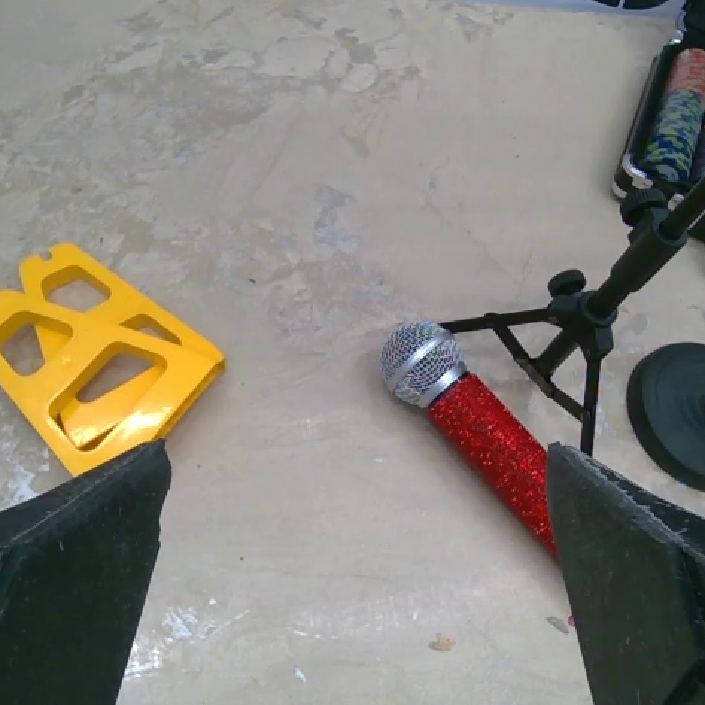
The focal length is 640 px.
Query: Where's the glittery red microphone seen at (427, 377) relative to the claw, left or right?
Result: Right.
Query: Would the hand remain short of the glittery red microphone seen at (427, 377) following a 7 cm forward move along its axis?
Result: yes
